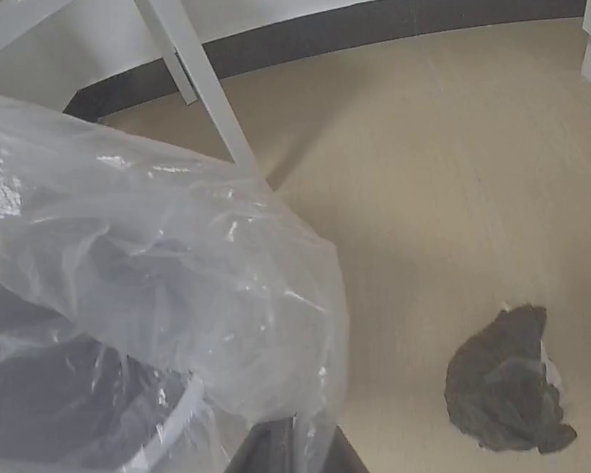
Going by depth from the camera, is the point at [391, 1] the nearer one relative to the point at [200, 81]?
no
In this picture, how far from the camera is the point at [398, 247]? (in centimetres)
44.7 cm
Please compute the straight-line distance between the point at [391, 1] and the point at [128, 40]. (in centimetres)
56.4 cm
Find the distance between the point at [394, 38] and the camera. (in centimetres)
71.1 cm
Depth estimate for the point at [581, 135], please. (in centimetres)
45.9 cm
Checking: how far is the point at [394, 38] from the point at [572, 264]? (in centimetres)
57.3 cm
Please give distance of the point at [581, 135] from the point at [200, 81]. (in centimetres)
53.6 cm
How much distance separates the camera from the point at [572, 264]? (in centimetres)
37.0 cm
